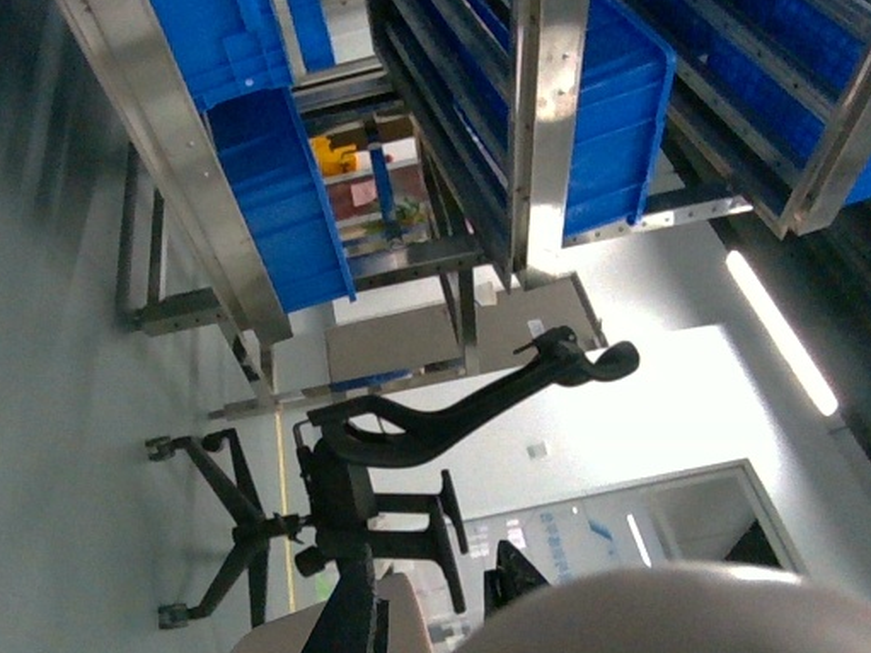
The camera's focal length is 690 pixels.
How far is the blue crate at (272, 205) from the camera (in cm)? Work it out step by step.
Physical size ≈ 15.0 cm
Endpoints: (245, 215), (324, 187)
Apparent size = √((324 - 245)² + (215 - 187)²) = 84 px
Distance = focal length · physical size / apparent size = 690 · 15.0 / 84 = 123.2 cm
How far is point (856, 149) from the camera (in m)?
1.234
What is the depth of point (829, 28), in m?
1.208
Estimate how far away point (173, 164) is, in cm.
107.0
